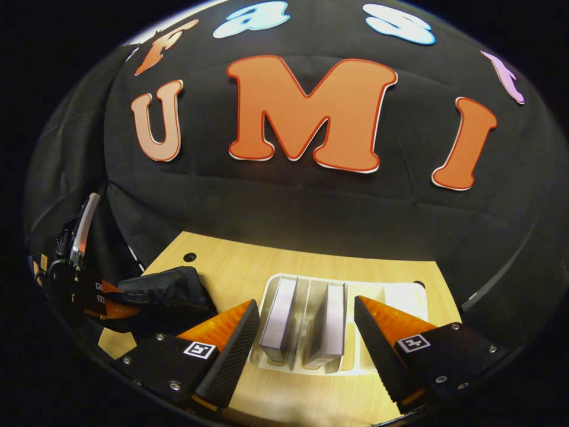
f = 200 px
[request] Please compute the straight-line distance between pixel <179, 139> and pixel <312, 305>. Report lengths in centimeters. No need to be exact. Don't use digits.
[reply] Sixty-two centimetres.
[request] ok so pixel <312, 305> and pixel <398, 273>, which one is further away from the camera in this shot
[reply] Pixel <398, 273>.
[request] Work out how far pixel <331, 214> is from pixel <398, 273>. Report lengths in centimeters. No need to be exact. Don't use digits.
[reply] Thirty-six centimetres.
[request] Say the depth of pixel <239, 124>. Report lengths in centimeters. No need to be exact. Don't use digits.
[reply] Forty centimetres.
[request] Estimate depth: pixel <162, 146>. Report lengths in centimeters. No need to be exact. Don't use digits.
[reply] Forty-eight centimetres.
[request] Depth estimate for pixel <179, 139>, please. Report lengths in centimeters. No need to be exact. Don't use digits.
[reply] Forty-five centimetres.
[request] How far into the scene is pixel <144, 200>, counting from the camera in centimeters? No need to be exact. Don't use digits.
[reply] Sixty-seven centimetres.
[request] Now find how far pixel <144, 200> is from pixel <239, 124>. Report lengths in centimeters. No need to be exact. Don't use digits.
[reply] Sixty centimetres.
